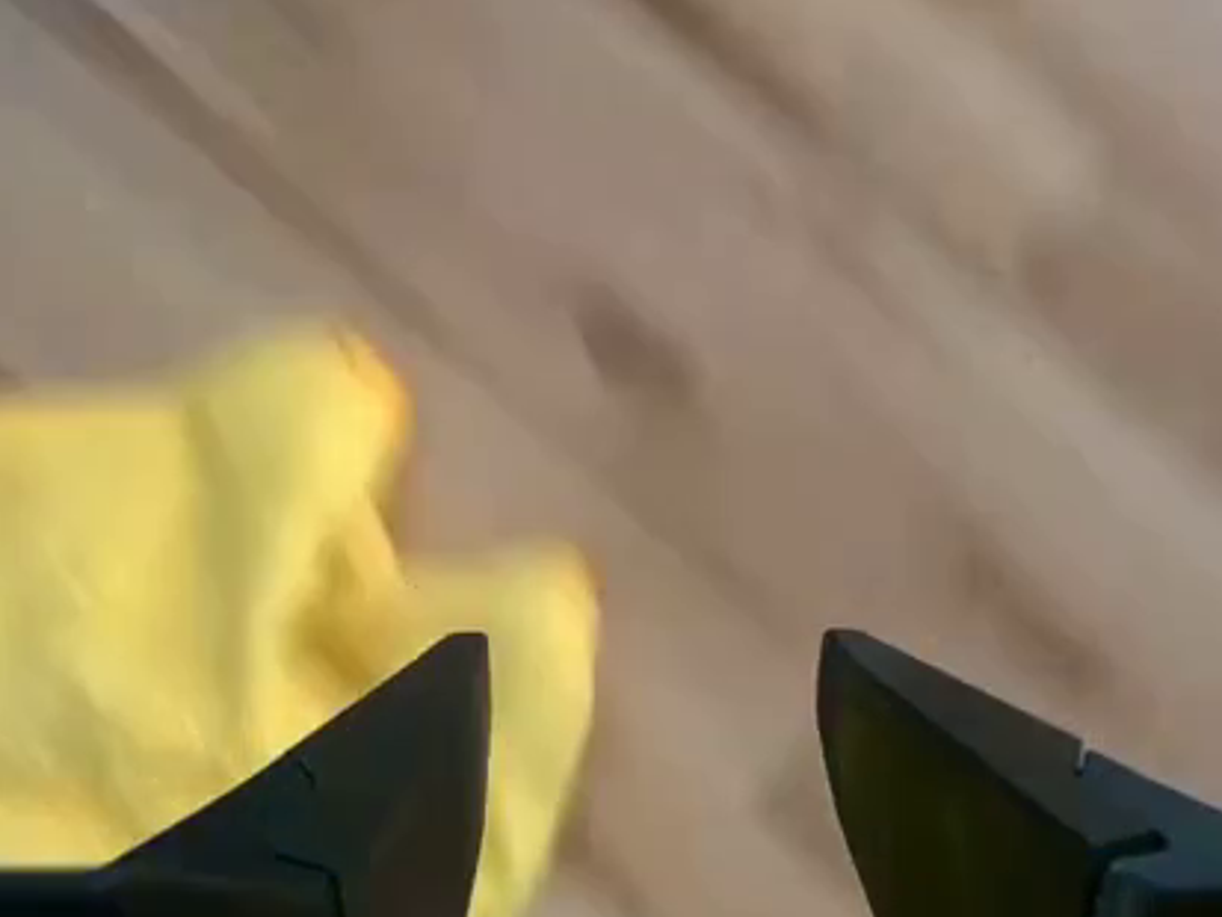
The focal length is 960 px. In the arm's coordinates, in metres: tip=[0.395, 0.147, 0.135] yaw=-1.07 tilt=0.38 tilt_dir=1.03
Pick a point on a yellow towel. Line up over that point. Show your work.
Yellow towel: at (122, 596)
Going straight down, the gripper lands at: (728, 562)
Gap right in the image ≈ -0.135 m
Gap up in the image ≈ -0.006 m
Image right, in the arm's axes = (cos(yaw), sin(yaw)) = (cos(-1.07), sin(-1.07)) = (0.480, -0.877)
Image up, in the arm's axes = (-sin(yaw), cos(yaw)) = (0.877, 0.480)
Move = gap right × image right + gap up × image up = -0.135 × (0.480, -0.877) + (-0.006) × (0.877, 0.480) = (-0.070, 0.116) m
Target = tip + move = (0.395, 0.147) + (-0.070, 0.116) = (0.325, 0.263) m
Distance to move = √((-0.070)² + 0.116²) = 0.135 m
Already lined up (within 0.02 m)? 0.135 ≥ 0.02, so no
